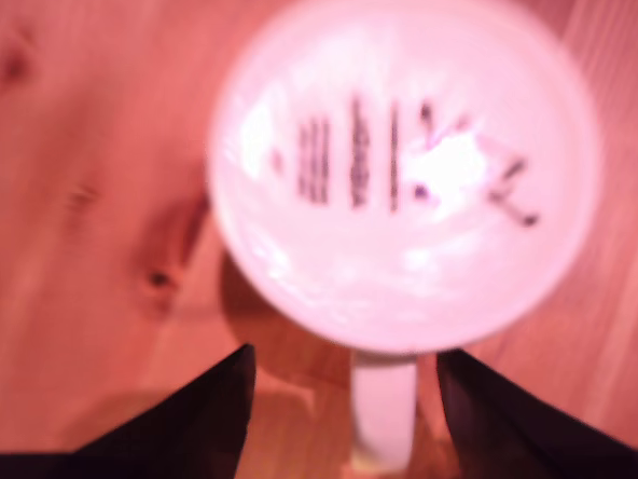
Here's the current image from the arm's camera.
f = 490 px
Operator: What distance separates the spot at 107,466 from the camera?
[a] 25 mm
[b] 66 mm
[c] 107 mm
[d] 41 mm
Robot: b
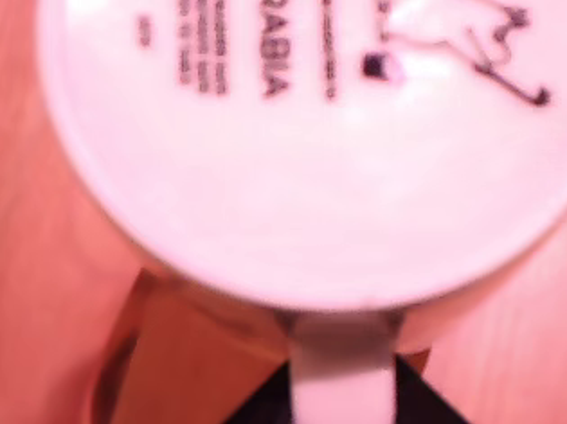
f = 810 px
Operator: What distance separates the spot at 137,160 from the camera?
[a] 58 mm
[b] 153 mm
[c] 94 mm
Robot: c
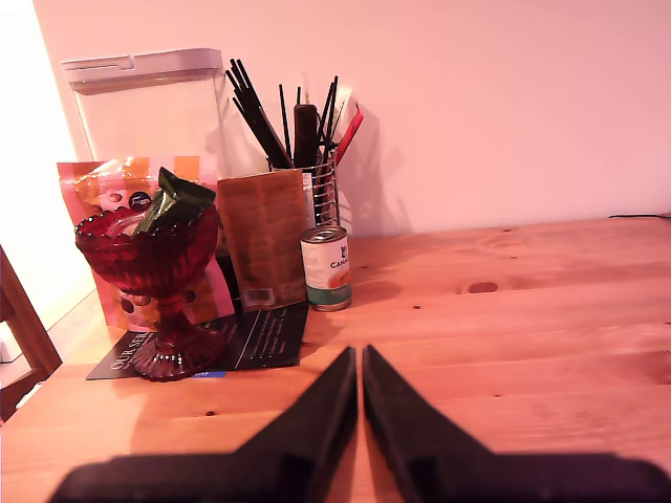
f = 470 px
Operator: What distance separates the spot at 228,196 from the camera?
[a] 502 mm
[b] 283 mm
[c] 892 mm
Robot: a
